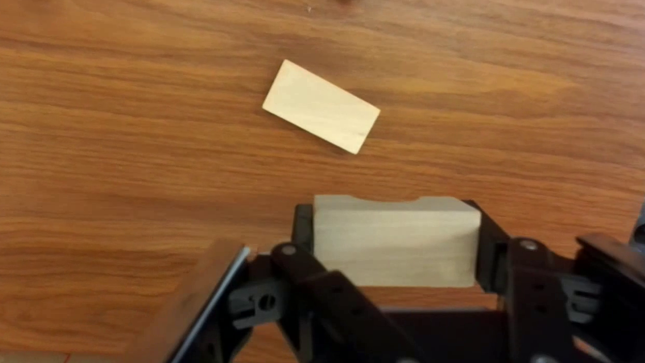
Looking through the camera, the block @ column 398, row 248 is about 0.15 meters away.
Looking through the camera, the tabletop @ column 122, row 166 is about 0.24 meters away.
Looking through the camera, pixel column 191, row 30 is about 0.22 meters away.
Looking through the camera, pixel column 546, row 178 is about 0.26 meters away.
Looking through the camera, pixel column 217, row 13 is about 0.21 meters away.
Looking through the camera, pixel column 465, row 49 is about 0.23 meters away.
